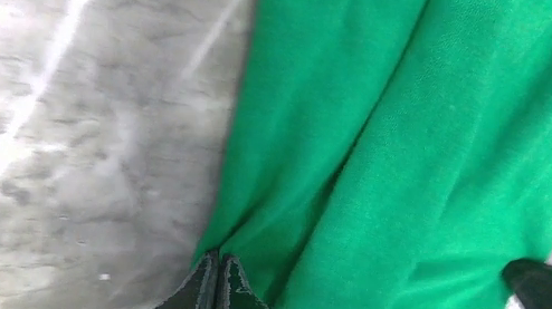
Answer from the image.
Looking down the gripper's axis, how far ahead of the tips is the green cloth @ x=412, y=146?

32 millimetres.

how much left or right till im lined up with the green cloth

Right: 65 millimetres.

